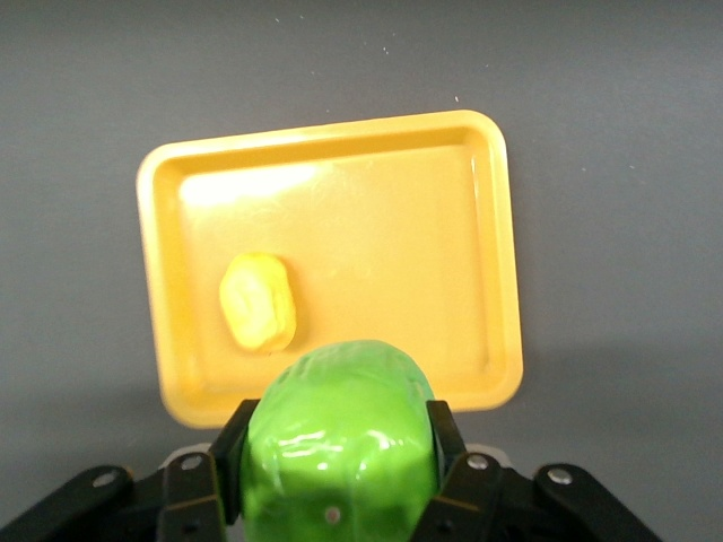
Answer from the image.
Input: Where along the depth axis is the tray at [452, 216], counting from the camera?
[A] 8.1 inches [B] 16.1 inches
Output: [B] 16.1 inches
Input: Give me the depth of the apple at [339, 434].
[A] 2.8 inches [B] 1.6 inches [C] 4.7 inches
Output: [C] 4.7 inches
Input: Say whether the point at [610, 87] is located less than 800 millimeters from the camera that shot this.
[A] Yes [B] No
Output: [A] Yes
